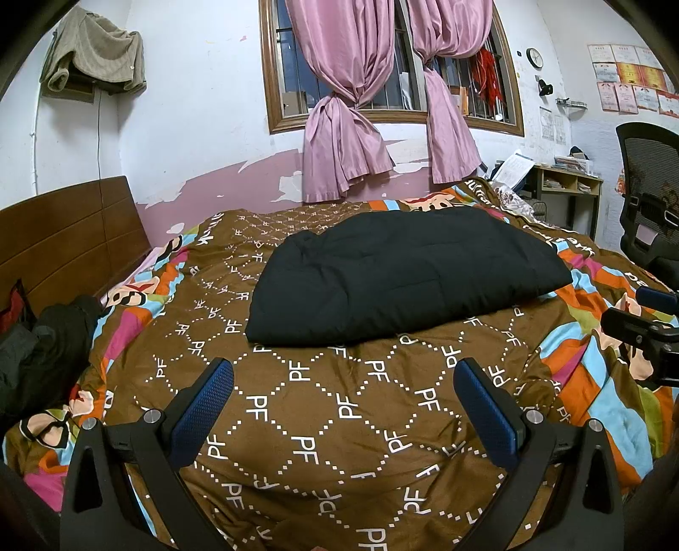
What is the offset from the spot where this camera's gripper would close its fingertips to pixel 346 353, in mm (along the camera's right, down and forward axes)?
(7, 60, 220)

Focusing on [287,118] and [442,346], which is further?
[287,118]

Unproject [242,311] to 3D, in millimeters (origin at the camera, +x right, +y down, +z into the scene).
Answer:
(-168, 45, 419)

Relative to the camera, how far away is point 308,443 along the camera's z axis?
0.247 m

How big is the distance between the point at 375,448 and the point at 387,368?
0.109 meters

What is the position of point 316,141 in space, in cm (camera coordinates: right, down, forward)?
(-12.5, -72.6, 116.6)

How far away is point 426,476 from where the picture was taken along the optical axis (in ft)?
0.663

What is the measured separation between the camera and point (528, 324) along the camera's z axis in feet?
1.132

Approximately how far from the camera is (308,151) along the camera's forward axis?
1.185m

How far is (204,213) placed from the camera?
1.252 m

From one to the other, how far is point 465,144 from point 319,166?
0.893 m

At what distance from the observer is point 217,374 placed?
9.2cm

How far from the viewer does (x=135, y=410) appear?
23.6 centimetres

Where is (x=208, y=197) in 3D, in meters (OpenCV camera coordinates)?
(-0.718, -0.477, 1.221)

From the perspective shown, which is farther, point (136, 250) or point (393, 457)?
point (136, 250)

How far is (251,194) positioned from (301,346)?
1.164m

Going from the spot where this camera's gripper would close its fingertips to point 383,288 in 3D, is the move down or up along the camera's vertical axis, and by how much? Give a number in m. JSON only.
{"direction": "up", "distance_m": 0.031}

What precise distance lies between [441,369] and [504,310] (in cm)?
15.7

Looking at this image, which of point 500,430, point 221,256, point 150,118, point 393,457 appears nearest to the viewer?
point 500,430

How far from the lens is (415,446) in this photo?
242 millimetres

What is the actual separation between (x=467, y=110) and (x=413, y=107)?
0.363m

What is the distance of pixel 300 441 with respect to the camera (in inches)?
9.72

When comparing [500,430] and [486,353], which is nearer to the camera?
[500,430]

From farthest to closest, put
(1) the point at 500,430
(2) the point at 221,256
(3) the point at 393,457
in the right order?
1. (2) the point at 221,256
2. (3) the point at 393,457
3. (1) the point at 500,430

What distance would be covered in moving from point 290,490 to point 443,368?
0.776 ft

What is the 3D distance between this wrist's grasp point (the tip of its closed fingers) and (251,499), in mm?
204

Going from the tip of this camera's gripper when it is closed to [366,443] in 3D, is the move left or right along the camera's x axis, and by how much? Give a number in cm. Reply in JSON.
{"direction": "right", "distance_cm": 2.8}
